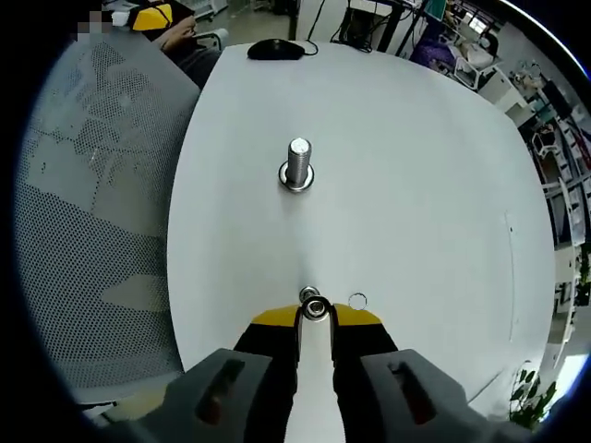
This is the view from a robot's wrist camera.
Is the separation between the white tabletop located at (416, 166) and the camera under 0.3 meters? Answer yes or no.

Yes

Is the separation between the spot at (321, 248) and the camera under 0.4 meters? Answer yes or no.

Yes

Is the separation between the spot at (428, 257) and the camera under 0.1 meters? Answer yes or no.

No

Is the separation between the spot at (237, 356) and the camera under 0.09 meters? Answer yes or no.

Yes

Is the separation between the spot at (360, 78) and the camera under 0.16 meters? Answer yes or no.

No

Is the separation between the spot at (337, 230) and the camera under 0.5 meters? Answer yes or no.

Yes

